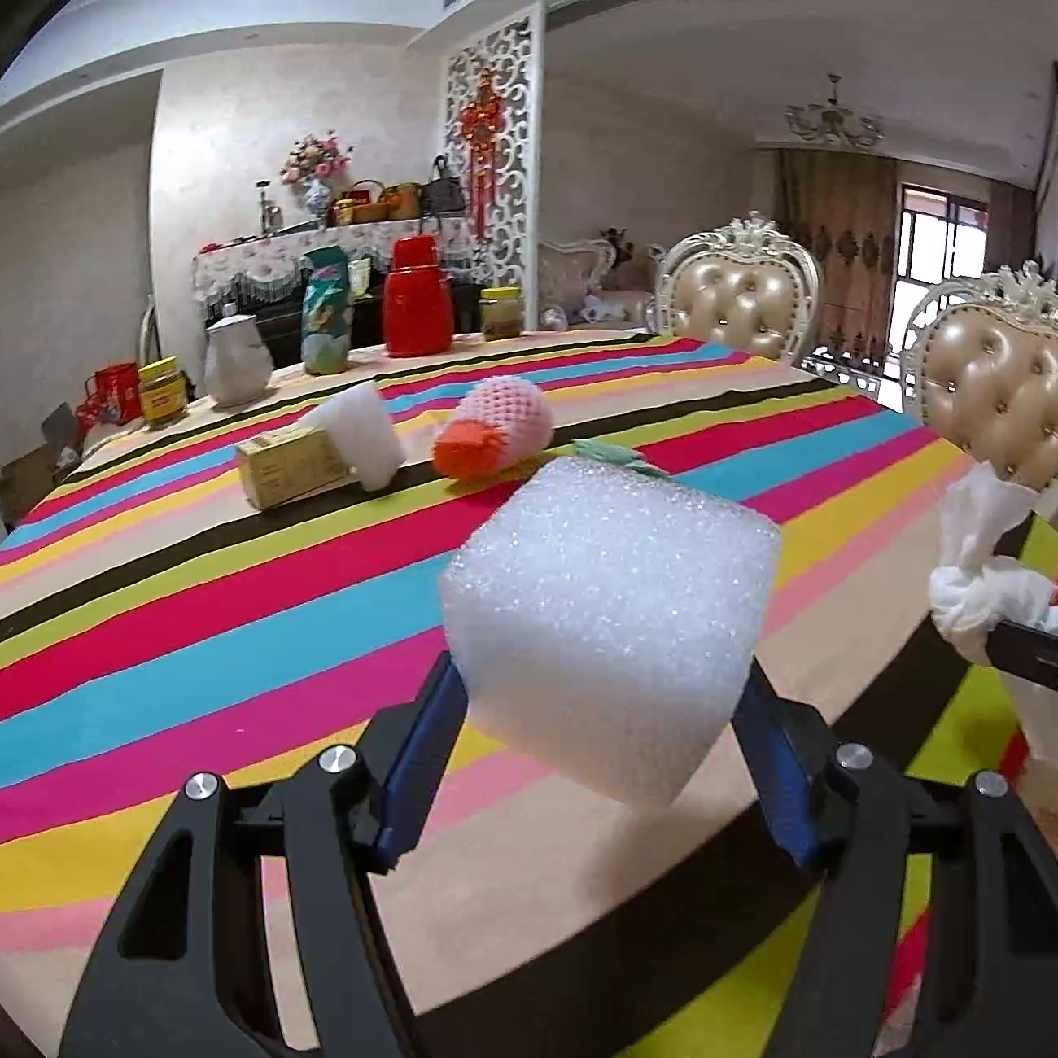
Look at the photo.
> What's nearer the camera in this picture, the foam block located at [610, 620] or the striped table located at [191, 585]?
the foam block
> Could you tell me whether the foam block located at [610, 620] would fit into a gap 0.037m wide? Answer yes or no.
no
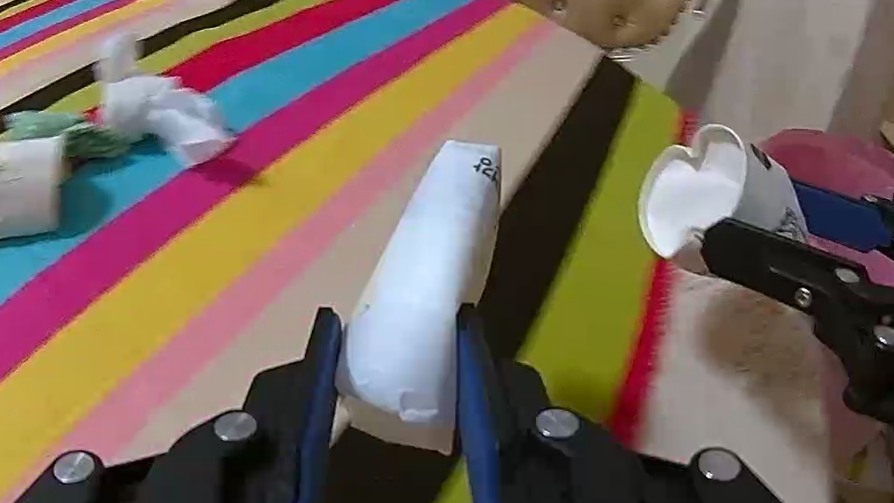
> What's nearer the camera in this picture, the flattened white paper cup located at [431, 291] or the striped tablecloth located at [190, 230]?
the flattened white paper cup
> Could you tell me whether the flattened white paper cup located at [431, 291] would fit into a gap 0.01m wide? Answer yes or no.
no
